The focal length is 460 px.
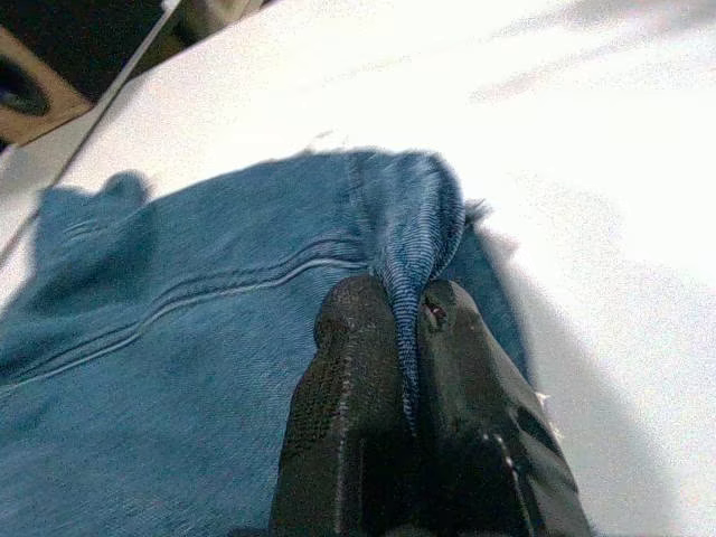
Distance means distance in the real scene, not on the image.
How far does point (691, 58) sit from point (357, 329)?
21.0 cm

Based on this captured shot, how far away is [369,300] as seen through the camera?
7.8 cm

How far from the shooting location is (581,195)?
181mm

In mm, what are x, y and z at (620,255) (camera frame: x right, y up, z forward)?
(89, 5, 158)

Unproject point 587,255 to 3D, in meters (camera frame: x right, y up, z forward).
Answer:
(0.081, 0.005, 0.163)

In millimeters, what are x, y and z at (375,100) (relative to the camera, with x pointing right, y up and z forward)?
(9, 112, 302)

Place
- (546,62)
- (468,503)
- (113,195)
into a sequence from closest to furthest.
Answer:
(468,503) → (546,62) → (113,195)

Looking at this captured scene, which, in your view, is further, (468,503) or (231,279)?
(231,279)

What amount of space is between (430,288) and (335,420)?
1.27 inches

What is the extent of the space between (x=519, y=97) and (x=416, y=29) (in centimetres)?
13.7

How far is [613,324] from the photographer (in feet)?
0.477

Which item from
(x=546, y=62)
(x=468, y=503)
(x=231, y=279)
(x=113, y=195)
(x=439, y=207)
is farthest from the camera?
(x=113, y=195)

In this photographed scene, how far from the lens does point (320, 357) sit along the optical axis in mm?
68

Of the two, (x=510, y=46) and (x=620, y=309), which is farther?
(x=510, y=46)

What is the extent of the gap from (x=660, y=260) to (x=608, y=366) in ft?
0.136

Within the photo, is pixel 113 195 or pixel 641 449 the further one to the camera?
pixel 113 195

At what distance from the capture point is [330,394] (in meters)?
0.061

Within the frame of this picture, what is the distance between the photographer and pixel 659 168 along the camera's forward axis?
17.1 centimetres

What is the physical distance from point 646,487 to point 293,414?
0.106 metres

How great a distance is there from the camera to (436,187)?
0.103 metres

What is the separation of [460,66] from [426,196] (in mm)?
209

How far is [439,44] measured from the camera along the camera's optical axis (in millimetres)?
302

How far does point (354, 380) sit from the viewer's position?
62 mm
